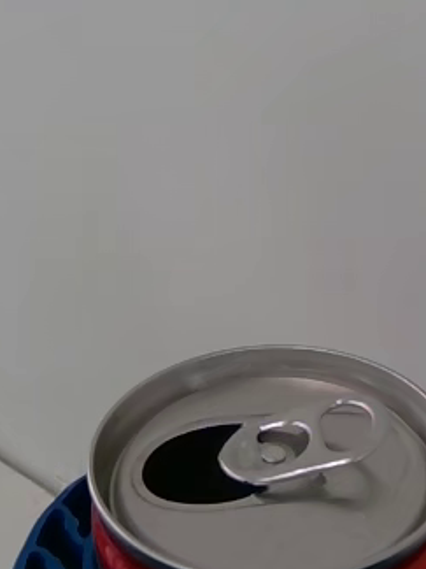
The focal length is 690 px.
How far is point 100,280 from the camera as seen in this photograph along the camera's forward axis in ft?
1.379

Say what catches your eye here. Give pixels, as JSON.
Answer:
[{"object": "can", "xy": [274, 554]}]

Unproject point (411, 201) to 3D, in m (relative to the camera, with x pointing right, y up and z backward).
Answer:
(0.074, 0.031, -0.252)

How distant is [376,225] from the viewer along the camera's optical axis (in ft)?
0.880

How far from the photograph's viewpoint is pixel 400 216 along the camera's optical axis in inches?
10.17

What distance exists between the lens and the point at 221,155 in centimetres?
30.6

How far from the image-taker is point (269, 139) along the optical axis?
284mm

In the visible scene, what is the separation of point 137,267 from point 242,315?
74 millimetres

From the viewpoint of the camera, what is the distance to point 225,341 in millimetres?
368

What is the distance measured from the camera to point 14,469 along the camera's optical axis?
2.272 ft

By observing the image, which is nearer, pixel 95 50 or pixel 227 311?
pixel 95 50

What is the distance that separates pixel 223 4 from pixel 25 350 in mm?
347

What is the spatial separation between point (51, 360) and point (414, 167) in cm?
34.8

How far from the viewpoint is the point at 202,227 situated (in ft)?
1.105

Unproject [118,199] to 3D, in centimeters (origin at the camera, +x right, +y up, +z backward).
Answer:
(-5.0, 4.6, -37.1)

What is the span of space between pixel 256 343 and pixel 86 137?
139 millimetres
